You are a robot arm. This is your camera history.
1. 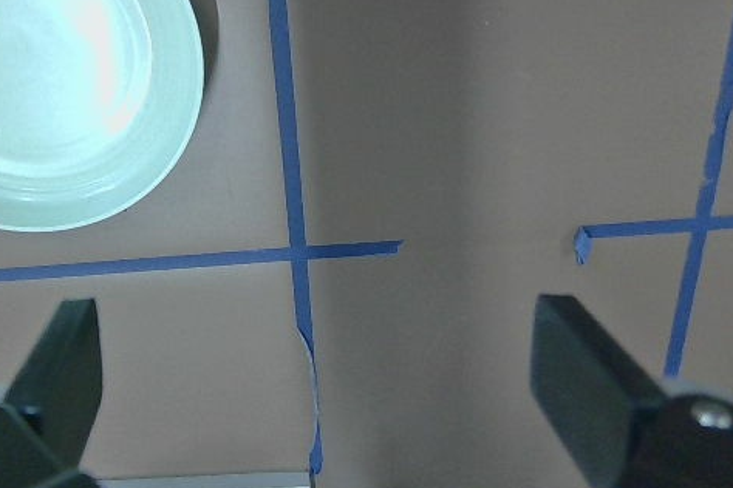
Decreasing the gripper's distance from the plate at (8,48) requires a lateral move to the left.
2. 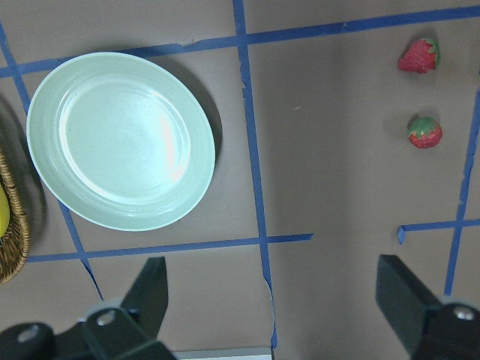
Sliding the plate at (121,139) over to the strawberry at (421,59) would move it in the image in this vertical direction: up.
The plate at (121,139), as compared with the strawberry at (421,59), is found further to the left in the image.
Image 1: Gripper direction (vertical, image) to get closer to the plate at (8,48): up.
